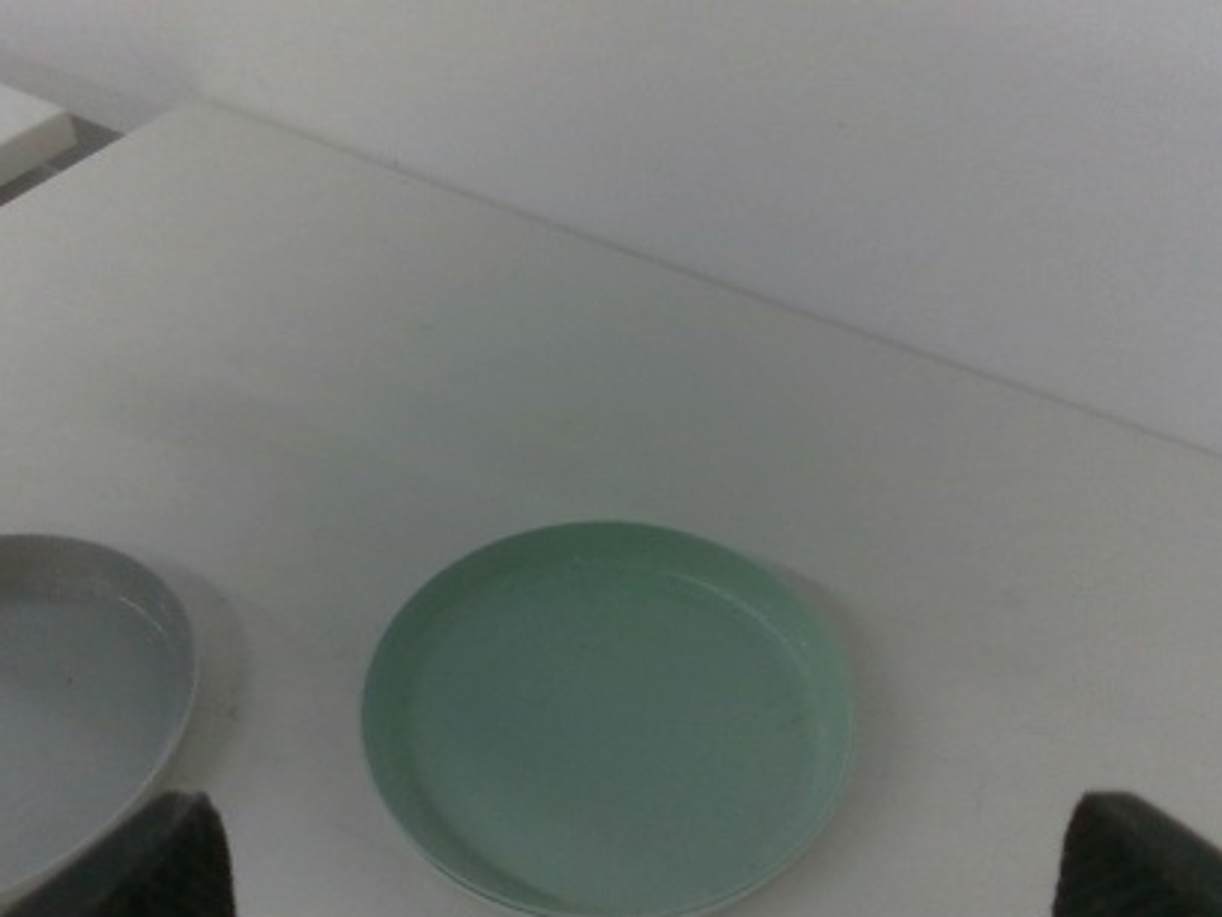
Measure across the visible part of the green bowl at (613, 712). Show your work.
Actual span ≈ 18.8 cm
Edge pixels: (363, 724), (853, 724)
Span in the image = 853 − 363 = 490 px
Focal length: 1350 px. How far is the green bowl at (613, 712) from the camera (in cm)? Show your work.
Distance = focal length × actual span / span in the image = 1350 × 18.8 / 490 = 51.8 cm
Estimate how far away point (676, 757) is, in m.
0.52
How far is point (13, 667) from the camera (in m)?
0.56
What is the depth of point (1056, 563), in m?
0.59
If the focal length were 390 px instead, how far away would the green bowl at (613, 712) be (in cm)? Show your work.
Distance = focal length × actual span / span in the image = 390 × 18.8 / 490 = 15.0 cm
